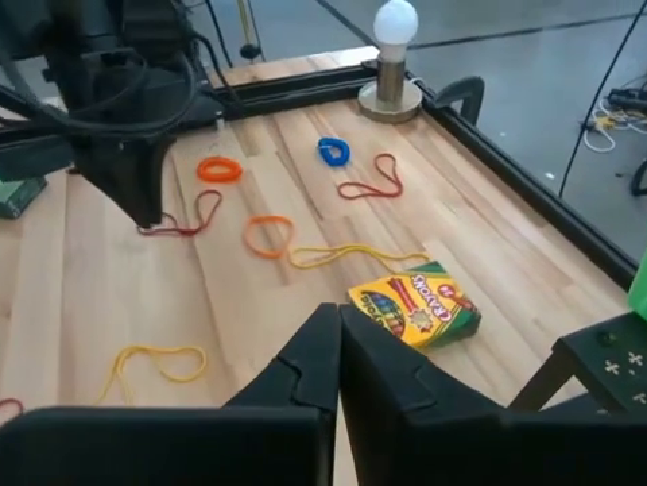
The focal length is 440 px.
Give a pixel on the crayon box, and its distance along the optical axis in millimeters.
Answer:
[413, 307], 387 millimeters

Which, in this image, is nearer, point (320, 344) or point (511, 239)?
point (320, 344)

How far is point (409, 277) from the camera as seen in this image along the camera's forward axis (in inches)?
16.17

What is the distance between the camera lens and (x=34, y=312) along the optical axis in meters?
0.402

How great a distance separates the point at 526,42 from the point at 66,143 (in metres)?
3.410

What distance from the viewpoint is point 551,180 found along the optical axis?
1.952m

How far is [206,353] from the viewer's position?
1.241 ft

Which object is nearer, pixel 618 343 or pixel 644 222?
pixel 618 343

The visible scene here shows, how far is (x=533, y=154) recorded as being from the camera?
2087 mm

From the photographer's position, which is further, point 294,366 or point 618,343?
point 618,343

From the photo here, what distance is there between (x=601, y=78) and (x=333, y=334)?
320.8 centimetres

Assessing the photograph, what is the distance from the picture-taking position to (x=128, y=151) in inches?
12.83

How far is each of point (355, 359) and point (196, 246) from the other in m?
0.414

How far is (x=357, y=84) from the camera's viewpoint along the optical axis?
703mm

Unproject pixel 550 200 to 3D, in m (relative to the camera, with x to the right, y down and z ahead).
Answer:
(0.262, -0.049, 0.515)

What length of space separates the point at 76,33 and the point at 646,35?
386.2cm

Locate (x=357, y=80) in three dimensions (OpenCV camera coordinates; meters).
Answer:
(0.055, -0.265, 0.714)

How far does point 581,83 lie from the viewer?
8.573 feet
